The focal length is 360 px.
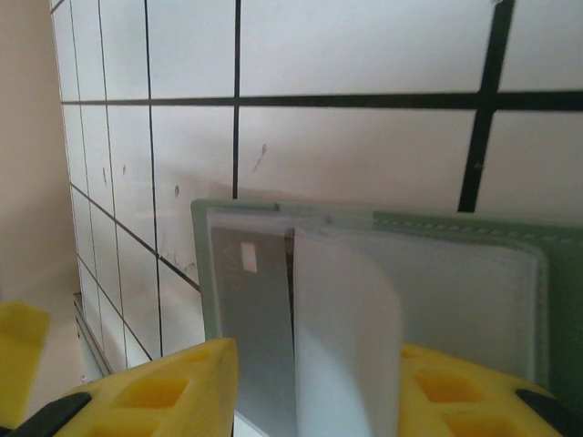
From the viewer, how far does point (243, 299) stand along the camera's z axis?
5.76 inches

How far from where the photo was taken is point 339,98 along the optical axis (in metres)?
0.107

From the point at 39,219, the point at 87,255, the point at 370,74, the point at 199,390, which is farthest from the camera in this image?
the point at 39,219

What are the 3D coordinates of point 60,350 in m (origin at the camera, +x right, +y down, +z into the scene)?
(-0.375, 0.208, 0.580)

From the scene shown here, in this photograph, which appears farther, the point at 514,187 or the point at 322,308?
the point at 322,308

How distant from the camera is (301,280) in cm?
11.3

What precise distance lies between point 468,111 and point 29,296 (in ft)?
2.095

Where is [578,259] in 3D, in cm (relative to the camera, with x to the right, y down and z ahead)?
(5.4, 0.7, 6.7)

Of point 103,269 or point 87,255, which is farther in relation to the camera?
point 87,255

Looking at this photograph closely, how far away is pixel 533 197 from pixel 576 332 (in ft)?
0.089

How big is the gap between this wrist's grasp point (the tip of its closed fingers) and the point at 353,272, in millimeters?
26

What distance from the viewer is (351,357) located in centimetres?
9.9

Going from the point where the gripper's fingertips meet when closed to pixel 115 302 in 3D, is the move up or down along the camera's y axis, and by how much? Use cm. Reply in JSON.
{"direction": "down", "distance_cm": 4.8}

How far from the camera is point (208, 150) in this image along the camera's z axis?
172mm

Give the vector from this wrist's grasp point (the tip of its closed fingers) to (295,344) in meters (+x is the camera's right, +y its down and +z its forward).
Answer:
(-0.001, 0.007, 0.028)

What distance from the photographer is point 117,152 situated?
0.286 metres

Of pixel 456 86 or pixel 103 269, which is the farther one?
pixel 103 269

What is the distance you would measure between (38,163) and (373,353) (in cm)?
56.0

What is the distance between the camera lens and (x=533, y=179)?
7.2cm

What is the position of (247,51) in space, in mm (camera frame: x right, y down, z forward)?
(-17, -66, 138)

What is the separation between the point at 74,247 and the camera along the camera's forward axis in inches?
21.50

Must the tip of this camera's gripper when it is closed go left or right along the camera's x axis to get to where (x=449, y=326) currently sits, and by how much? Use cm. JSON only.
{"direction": "right", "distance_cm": 3.4}

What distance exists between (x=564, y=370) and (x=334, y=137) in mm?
79

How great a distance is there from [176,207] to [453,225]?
16.6cm

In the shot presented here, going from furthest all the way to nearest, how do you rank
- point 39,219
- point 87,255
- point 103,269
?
point 39,219 > point 87,255 > point 103,269

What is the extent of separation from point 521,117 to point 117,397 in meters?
0.093

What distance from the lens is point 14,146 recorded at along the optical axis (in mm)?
472
